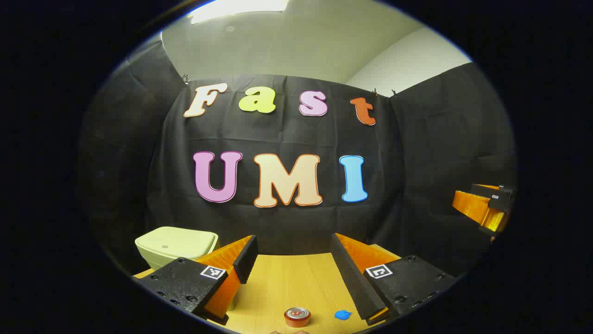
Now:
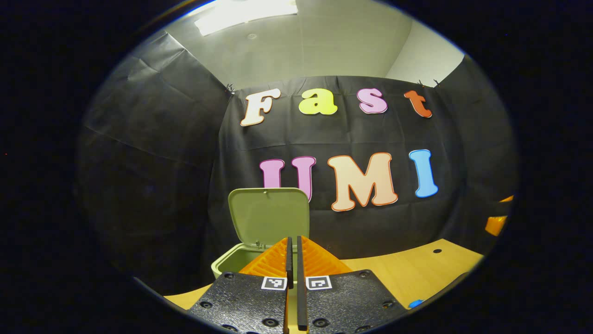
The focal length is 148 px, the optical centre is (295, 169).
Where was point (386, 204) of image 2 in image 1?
[310, 205]
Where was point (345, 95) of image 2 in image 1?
[288, 95]
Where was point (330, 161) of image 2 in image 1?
[256, 158]
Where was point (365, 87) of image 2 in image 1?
[311, 90]
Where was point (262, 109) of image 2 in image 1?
[206, 102]
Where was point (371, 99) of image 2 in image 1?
[312, 101]
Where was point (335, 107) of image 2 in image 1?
[273, 106]
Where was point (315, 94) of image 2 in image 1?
[258, 92]
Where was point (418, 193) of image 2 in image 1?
[344, 197]
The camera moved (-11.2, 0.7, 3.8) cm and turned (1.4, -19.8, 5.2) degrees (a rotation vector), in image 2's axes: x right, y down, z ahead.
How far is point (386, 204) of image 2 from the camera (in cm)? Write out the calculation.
Same point in image 1: (310, 205)
Lens distortion: too large to triangulate
Depth: about 59.2 cm
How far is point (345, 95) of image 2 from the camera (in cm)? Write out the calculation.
Same point in image 1: (288, 95)
Lens distortion: too large to triangulate
Depth: about 74.5 cm
